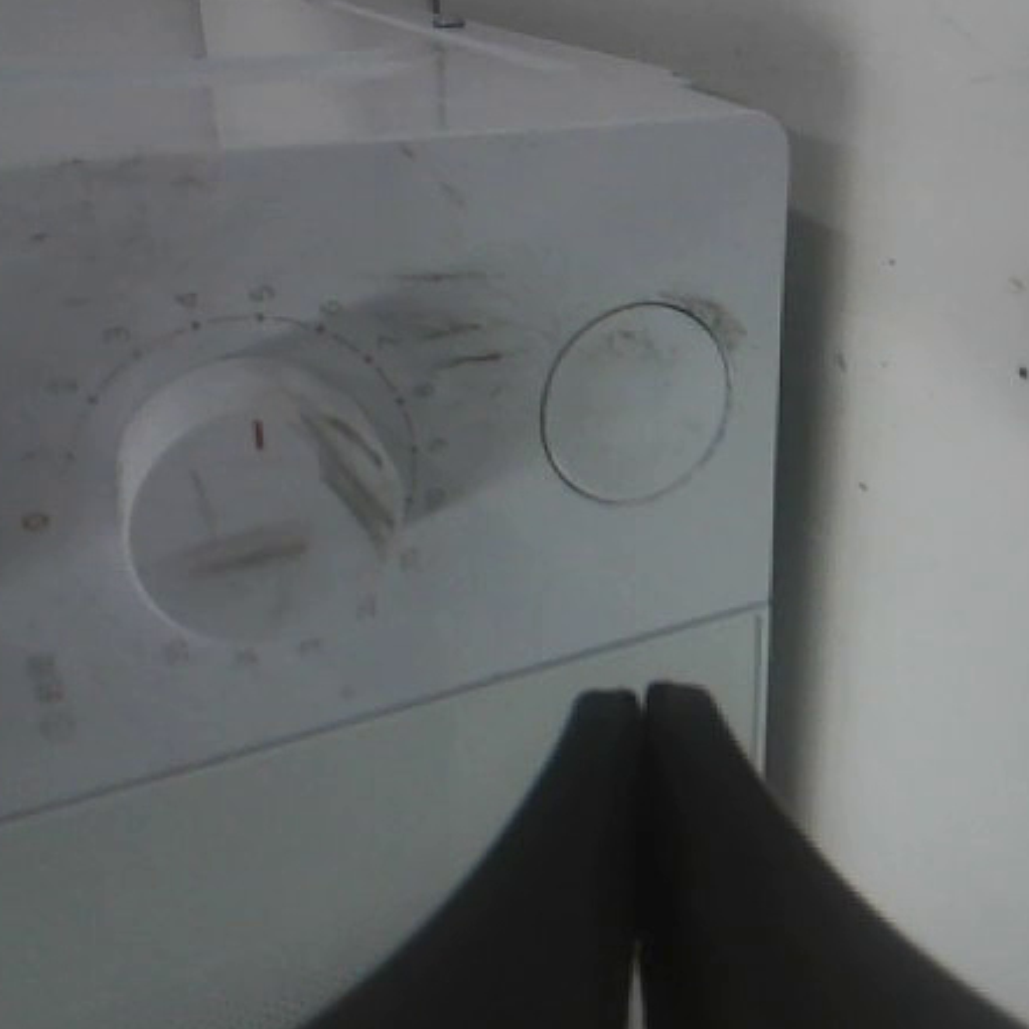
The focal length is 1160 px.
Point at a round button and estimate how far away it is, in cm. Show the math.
Position in the image: (639, 387)
Endpoints: (635, 306), (635, 501)
Span in the image = 501 - 306 = 195 px
Physical span ≈ 3.4 cm
Distance = focal length · physical span / span in the image = 1160 · 3.4 / 195 = 20.2 cm
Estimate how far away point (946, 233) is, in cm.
18.9
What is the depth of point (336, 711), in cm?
19.1
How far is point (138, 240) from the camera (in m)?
0.152
